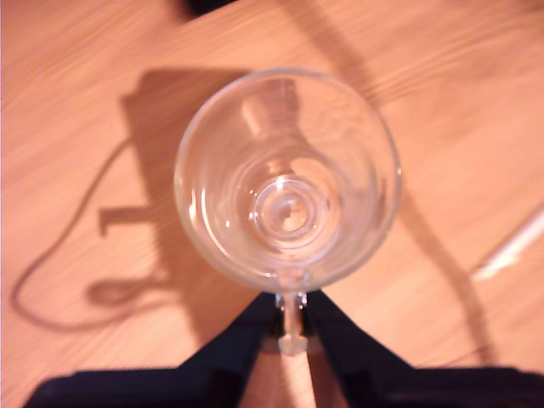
Query: What depth would a depth sensor at the camera report for the surface at (212, 89), in mm?
Result: 302mm
Query: the depth at the surface at (34, 90), in mm?
Result: 293mm
Query: distance the surface at (458, 305) and the surface at (34, 90)
(Unit: mm)
Result: 362mm
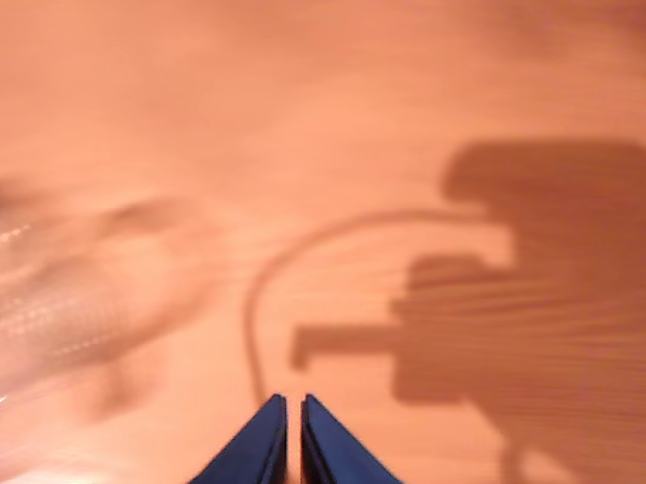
Query: What depth would a depth sensor at the camera report for the surface at (85, 334), in mm?
Result: 297mm
Query: the depth at the surface at (551, 326), in mm?
Result: 315mm
Query: distance the surface at (414, 409) and the surface at (85, 334)
(Unit: mm)
Result: 159mm
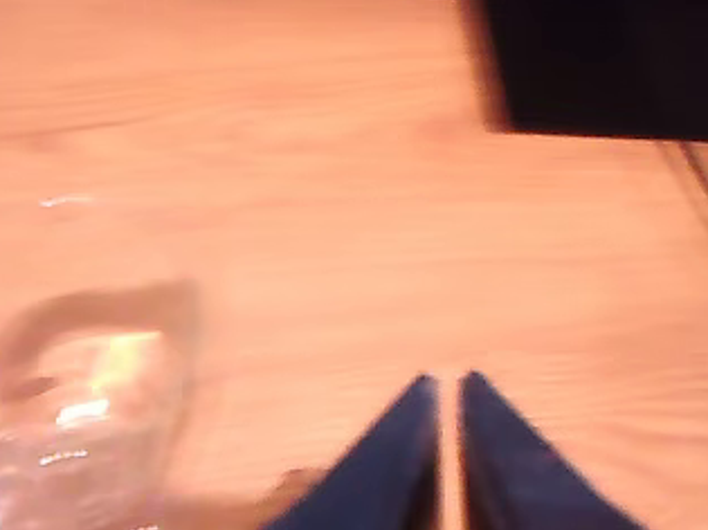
Query: What depth would a depth sensor at the camera report for the monitor stand located at (646, 14), in mm?
Result: 491mm
Query: the depth at the surface at (652, 165), in mm?
Result: 438mm
Query: distance the monitor stand located at (646, 14) and the surface at (194, 510)
(Unit: mm)
Result: 326mm
